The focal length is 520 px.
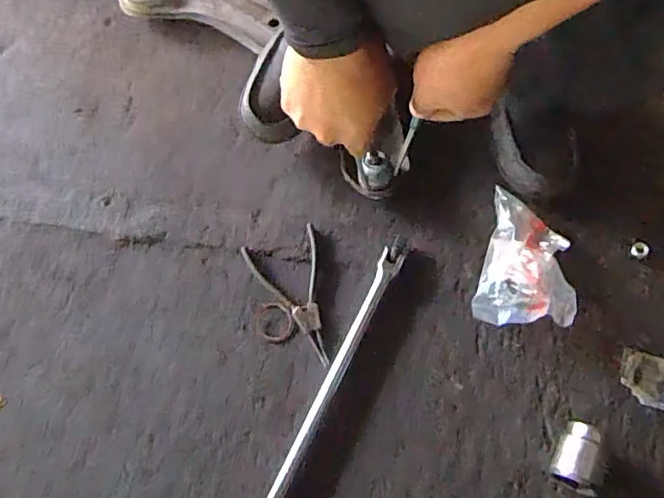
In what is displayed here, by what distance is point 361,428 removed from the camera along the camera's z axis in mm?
578

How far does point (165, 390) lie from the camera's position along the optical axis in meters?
0.59

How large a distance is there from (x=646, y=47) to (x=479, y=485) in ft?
1.44

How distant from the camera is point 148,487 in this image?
54.9 centimetres

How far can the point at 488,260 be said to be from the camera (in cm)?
63.2

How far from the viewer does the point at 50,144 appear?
0.71 meters

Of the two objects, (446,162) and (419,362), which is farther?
(446,162)

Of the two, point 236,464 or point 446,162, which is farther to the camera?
point 446,162

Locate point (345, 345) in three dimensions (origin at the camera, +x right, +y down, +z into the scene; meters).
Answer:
(0.015, 0.109, 0.596)

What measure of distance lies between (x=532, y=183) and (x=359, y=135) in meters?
0.29

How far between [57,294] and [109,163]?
0.612ft

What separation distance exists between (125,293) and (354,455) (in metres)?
0.33

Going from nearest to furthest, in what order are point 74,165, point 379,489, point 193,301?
1. point 379,489
2. point 193,301
3. point 74,165

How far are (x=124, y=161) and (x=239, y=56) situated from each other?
8.90 inches

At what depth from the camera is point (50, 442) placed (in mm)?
564

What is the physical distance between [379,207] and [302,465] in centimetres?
32.0

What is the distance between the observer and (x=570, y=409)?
584mm

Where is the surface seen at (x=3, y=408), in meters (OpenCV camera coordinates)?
(-0.375, 0.182, 0.583)

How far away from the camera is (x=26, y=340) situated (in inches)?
24.04

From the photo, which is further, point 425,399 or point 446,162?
point 446,162

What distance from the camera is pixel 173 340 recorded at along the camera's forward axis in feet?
2.01

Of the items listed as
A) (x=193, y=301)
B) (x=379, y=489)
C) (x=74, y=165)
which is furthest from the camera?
(x=74, y=165)

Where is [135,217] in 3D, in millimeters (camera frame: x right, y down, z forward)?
(-254, -41, 669)
